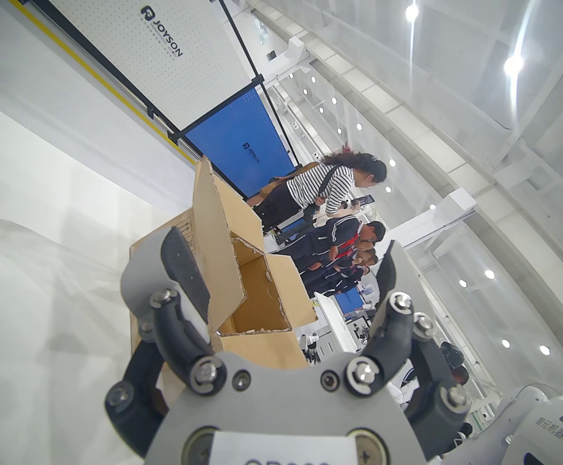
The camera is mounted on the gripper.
Compared with the point at (70, 213), is the point at (232, 157) farther from the camera? Reply YES or NO.
YES

Compared with the point at (265, 265), is the point at (495, 212) farther from the camera? Reply YES or NO.
YES

Compared with the point at (219, 115), is the point at (221, 177) farther from the camera? Reply YES or NO.
YES

How far from the camera would you say the point at (102, 329) is? Roughly is fine. Say it as you would aloud.
thirty centimetres

Report the point-to-point distance between the point at (232, 157) and the point at (495, 212). Roughly is fine. Say it as you would aloud.
four hundred forty centimetres

